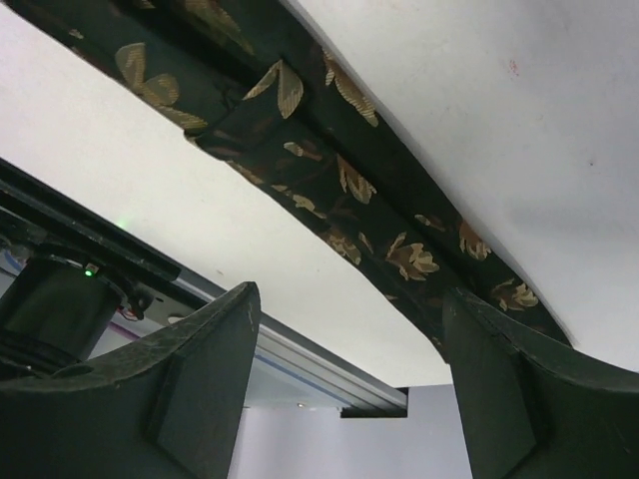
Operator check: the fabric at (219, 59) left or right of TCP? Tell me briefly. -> Confirmed: left.
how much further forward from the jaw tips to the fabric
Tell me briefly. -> About 0.048 metres.
